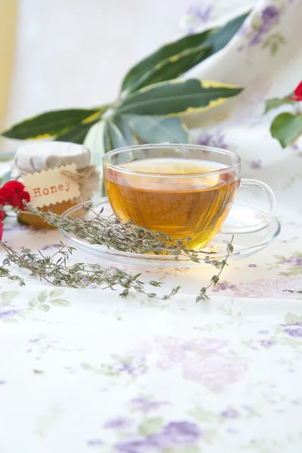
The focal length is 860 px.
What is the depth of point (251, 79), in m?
0.834
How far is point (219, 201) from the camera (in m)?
0.569
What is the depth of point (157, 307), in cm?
51.9
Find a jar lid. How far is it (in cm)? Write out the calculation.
Position in the image: (50, 155)
Edge pixels: (14, 158), (90, 154)
Size in pixels = √((90 - 14)² + (158 - 154)²) = 76 px
Actual size ≈ 5.8 cm
Depth = focal length · actual size / size in pixels = 860 · 5.8 / 76 = 65.6 cm
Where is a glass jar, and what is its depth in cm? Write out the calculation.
Position in the image: (51, 161)
Edge pixels: (17, 215), (85, 146)
Size in pixels = √((85 - 17)² + (215 - 146)²) = 97 px
Actual size ≈ 7.4 cm
Depth = focal length · actual size / size in pixels = 860 · 7.4 / 97 = 65.6 cm
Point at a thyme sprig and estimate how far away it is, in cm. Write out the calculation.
Position in the image: (120, 234)
Edge pixels: (26, 207), (206, 255)
Size in pixels = √((206 - 26)² + (255 - 207)²) = 186 px
Actual size ≈ 12.0 cm
Depth = focal length · actual size / size in pixels = 860 · 12.0 / 186 = 55.5 cm
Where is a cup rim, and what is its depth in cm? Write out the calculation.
Position in the image: (171, 146)
Edge pixels: (102, 158), (241, 161)
Size in pixels = √((241 - 102)² + (161 - 158)²) = 139 px
Actual size ≈ 9.8 cm
Depth = focal length · actual size / size in pixels = 860 · 9.8 / 139 = 60.6 cm
